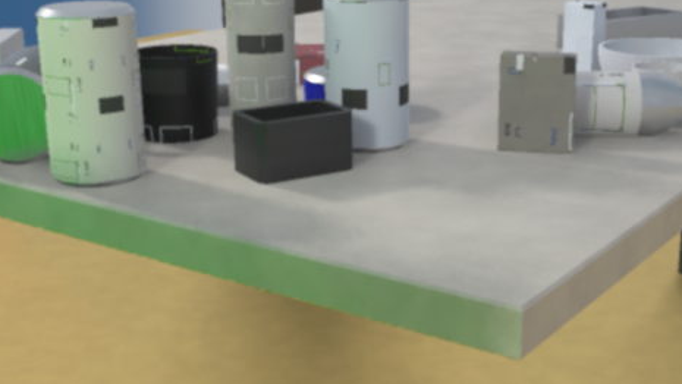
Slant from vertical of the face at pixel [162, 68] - 1 degree
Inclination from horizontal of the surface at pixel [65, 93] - 90 degrees
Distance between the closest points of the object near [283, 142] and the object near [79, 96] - 6 centimeters
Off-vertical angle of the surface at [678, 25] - 0 degrees
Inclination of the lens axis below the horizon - 17 degrees
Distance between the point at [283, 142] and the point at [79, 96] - 14 centimeters
